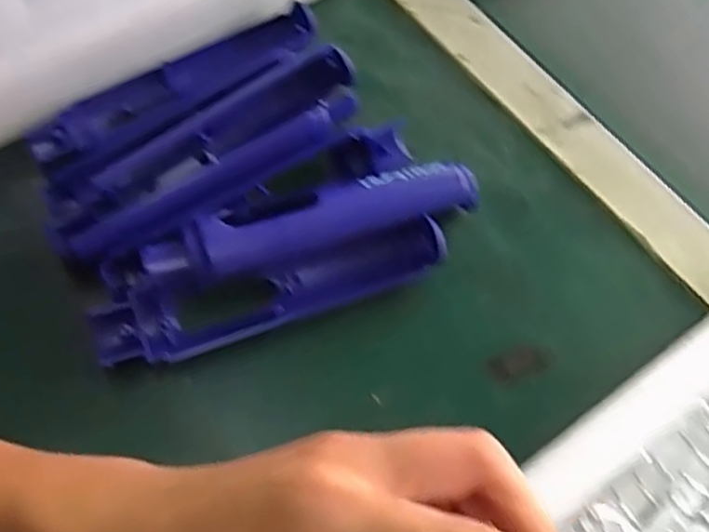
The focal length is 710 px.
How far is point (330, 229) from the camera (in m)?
0.348
